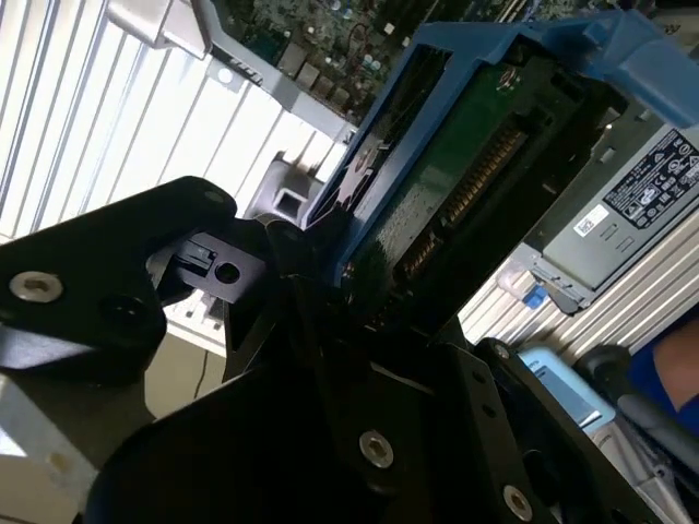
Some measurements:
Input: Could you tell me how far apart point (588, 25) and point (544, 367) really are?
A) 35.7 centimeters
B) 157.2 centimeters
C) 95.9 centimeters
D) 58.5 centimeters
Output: D
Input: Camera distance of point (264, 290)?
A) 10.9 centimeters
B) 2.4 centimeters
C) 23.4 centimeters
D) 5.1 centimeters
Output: A
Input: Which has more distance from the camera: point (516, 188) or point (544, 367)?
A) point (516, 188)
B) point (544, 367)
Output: B
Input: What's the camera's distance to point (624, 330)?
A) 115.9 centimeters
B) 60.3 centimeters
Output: B
